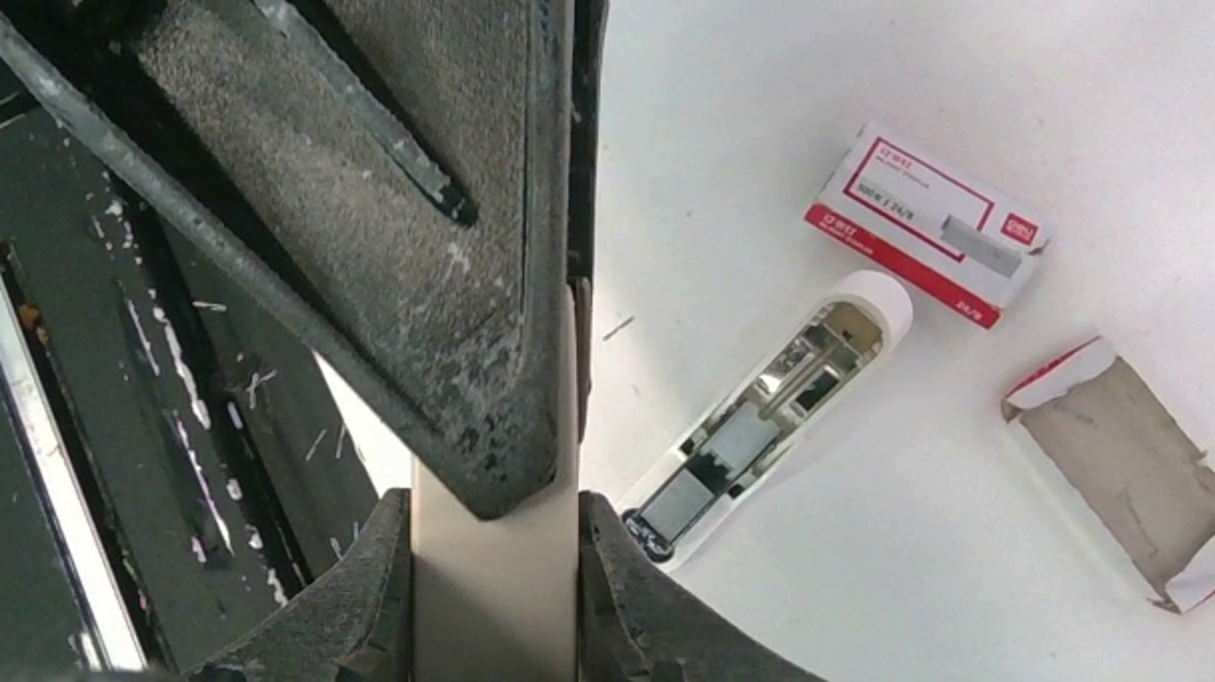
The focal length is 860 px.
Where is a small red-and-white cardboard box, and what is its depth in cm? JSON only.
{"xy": [931, 221], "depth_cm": 26.7}
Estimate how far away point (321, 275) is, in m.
0.100
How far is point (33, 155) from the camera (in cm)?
30.9
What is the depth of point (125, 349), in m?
0.293
